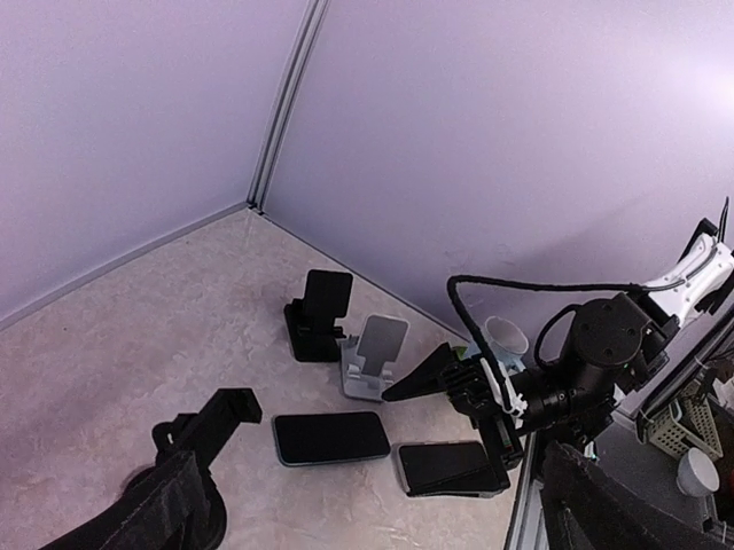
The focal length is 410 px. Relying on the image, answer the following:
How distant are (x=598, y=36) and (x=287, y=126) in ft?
2.117

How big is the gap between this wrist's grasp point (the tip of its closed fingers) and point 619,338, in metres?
0.239

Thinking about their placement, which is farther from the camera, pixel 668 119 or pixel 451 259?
pixel 451 259

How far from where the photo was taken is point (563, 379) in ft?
0.998

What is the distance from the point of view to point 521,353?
0.594 meters

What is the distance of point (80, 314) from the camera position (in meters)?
0.470

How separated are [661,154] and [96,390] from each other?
0.917 metres

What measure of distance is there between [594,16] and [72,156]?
32.24 inches

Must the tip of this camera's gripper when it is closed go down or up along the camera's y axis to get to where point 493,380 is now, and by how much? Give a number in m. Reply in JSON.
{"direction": "down", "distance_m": 0.021}

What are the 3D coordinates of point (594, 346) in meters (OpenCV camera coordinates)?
(0.161, 0.050, 0.254)

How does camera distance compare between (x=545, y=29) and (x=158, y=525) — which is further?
(x=545, y=29)

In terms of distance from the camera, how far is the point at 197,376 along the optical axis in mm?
484

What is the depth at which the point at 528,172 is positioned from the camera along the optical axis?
26.37 inches

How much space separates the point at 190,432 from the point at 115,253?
0.509 meters

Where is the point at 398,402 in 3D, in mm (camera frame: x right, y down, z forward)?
(45, 188, 580)

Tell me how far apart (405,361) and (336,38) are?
2.050 ft

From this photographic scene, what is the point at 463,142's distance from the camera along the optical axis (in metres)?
0.697

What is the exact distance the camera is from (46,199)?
40.8cm

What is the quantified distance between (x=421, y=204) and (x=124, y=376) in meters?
0.598

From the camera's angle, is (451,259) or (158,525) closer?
(158,525)

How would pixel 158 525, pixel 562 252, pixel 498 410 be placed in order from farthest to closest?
pixel 562 252
pixel 498 410
pixel 158 525

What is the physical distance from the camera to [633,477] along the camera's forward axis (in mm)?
593

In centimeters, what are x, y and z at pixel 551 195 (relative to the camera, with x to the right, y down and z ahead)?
(32.9, -14.4, 66.9)

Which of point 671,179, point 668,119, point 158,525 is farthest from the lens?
point 671,179

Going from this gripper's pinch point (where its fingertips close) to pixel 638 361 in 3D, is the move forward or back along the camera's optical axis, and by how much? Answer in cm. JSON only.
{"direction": "forward", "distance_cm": 18.1}

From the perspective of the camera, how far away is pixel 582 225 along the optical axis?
2.179 ft

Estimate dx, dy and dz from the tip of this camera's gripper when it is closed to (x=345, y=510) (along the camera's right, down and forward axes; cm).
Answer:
(-2.7, 22.1, 32.1)
